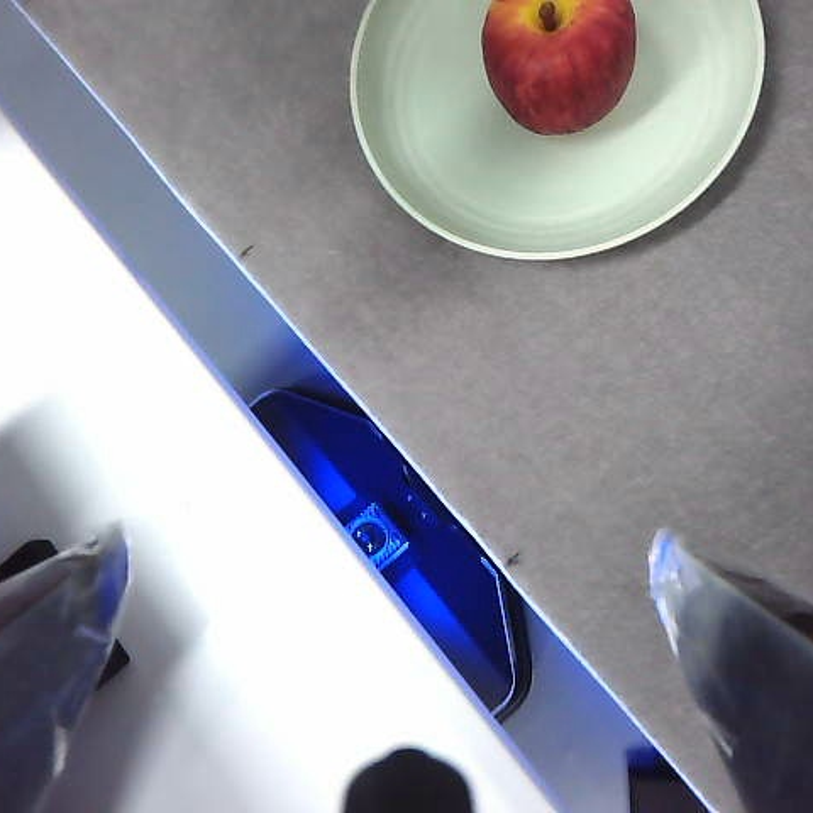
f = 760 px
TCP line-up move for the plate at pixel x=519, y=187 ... 6.5 centimeters right and 3.4 centimeters up
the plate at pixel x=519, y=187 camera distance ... 39.9 centimeters
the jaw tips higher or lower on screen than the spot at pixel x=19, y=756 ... higher
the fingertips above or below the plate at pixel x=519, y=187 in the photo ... below
